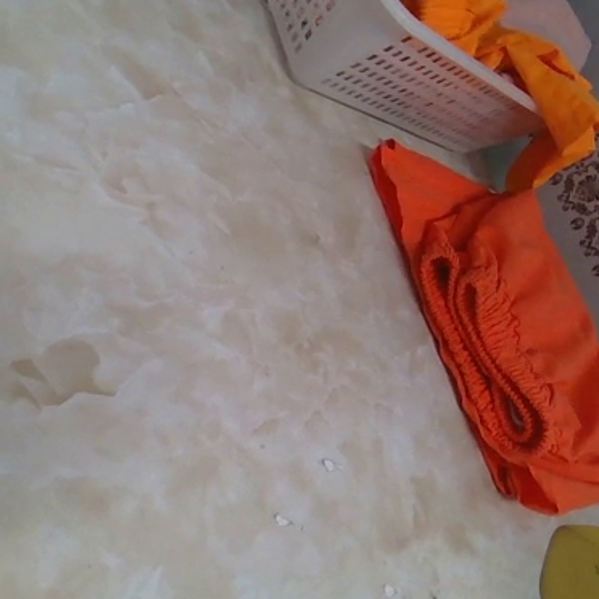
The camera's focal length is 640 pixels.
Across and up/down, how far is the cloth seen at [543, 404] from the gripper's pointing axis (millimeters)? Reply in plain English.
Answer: Aligning the claw with the cloth seen at [543, 404] in the tool frame takes 225 mm to the right and 177 mm down.
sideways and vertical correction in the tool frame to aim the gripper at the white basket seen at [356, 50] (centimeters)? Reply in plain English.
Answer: The sideways and vertical offset from the gripper's axis to the white basket seen at [356, 50] is 9.0 cm to the right and 4.9 cm up.
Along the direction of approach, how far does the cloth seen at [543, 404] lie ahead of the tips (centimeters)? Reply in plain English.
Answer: Along the tool axis, the cloth seen at [543, 404] sits beyond the tool tip by 30.9 cm.
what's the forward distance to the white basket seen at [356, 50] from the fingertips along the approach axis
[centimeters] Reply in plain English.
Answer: The white basket seen at [356, 50] lies ahead of the gripper tips, along the gripper axis, by 41.2 cm.
